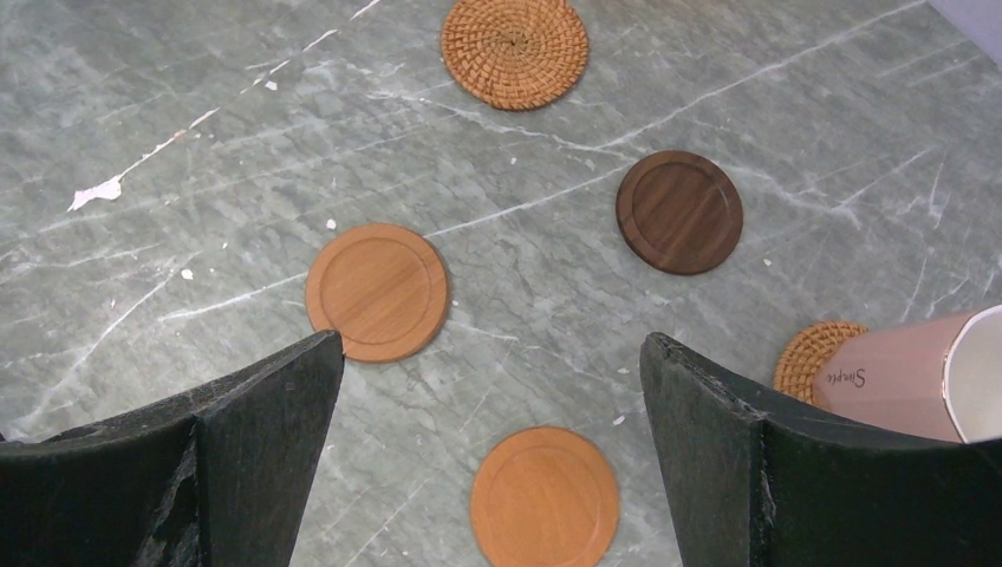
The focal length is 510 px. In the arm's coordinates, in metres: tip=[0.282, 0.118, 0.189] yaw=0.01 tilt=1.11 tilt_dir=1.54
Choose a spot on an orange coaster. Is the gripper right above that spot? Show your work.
Orange coaster: pixel (544, 495)
Where the gripper would land: (481, 378)
Error right in the image ≈ 0.038 m
Error up in the image ≈ -0.070 m
Image right, in the arm's axes = (cos(yaw), sin(yaw)) = (cos(0.01), sin(0.01)) = (1.000, 0.010)
Image up, in the arm's axes = (-sin(yaw), cos(yaw)) = (-0.010, 1.000)
Move = error right × image right + error up × image up = 0.038 × (1.000, 0.010) + (-0.070) × (-0.010, 1.000) = (0.039, -0.070) m
New position = tip + move = (0.282, 0.118) + (0.039, -0.070) = (0.321, 0.048) m
Length of the move = √(0.039² + (-0.070)²) = 0.080 m
Lined up (within 0.02 m)? 0.080 ≥ 0.02, so no
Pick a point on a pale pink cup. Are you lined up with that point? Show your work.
Pale pink cup: pixel (909, 378)
Where the gripper would land: (481, 378)
Error right in the image ≈ 0.203 m
Error up in the image ≈ -0.005 m
Image right, in the arm's axes = (cos(yaw), sin(yaw)) = (cos(0.01), sin(0.01)) = (1.000, 0.010)
Image up, in the arm's axes = (-sin(yaw), cos(yaw)) = (-0.010, 1.000)
Move = error right × image right + error up × image up = 0.203 × (1.000, 0.010) + (-0.005) × (-0.010, 1.000) = (0.203, -0.003) m
New position = tip + move = (0.282, 0.118) + (0.203, -0.003) = (0.485, 0.115) m
Length of the move = √(0.203² + (-0.003)²) = 0.203 m
Lined up (within 0.02 m)? 0.203 ≥ 0.02, so no
